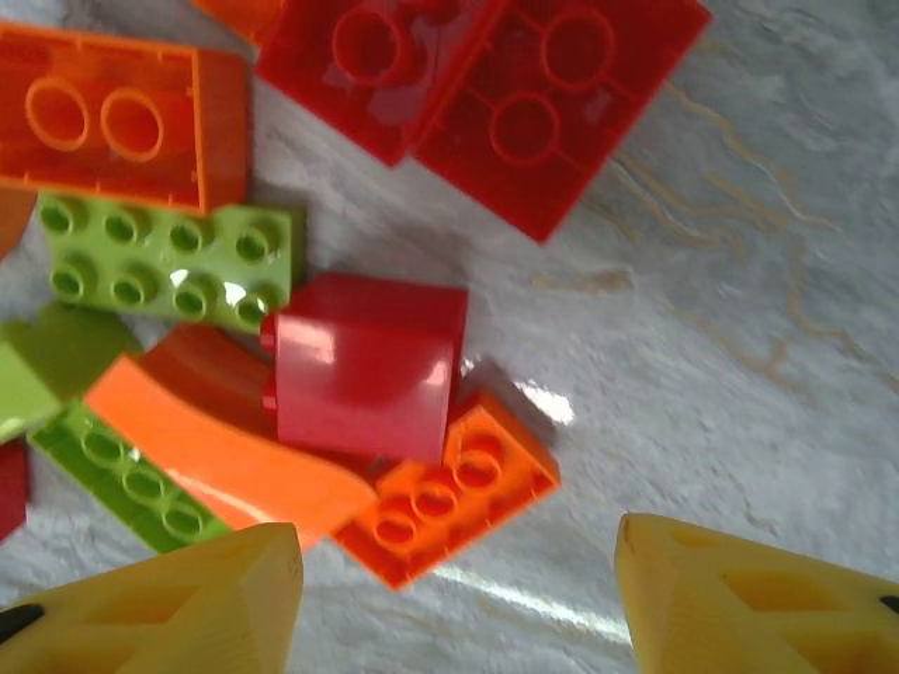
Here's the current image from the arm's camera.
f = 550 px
### Give the along-axis distance from the fingertip plane to the long green brick at <222, 270>.
[A] 4 cm
[B] 14 cm
[C] 6 cm
[D] 9 cm
C

### Give the along-axis distance from the fingertip plane to the red block at <367, 350>.
[A] 7 cm
[B] 3 cm
[C] 14 cm
B

### My fingers vs the long green brick at <222, 270>: how far apart, left to right?
[A] 6 cm right
[B] 6 cm left
B

### The red block at <367, 350>, left or right of the fingertips, and how much in cm? No need to be exact.
2 cm left.

